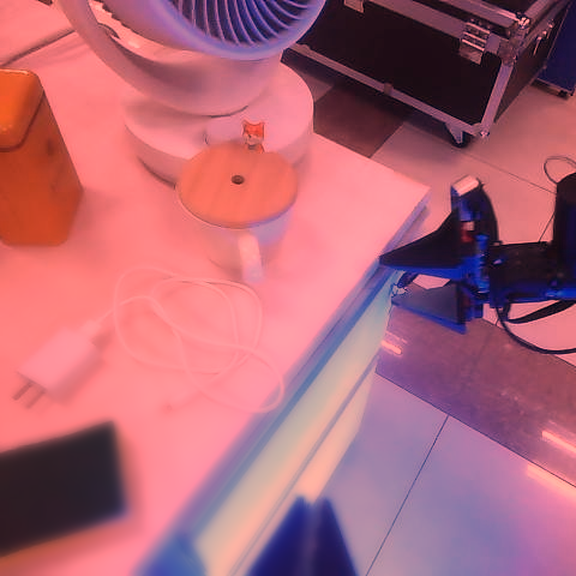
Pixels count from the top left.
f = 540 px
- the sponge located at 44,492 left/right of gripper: Left
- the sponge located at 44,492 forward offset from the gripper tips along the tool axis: 18.5 cm
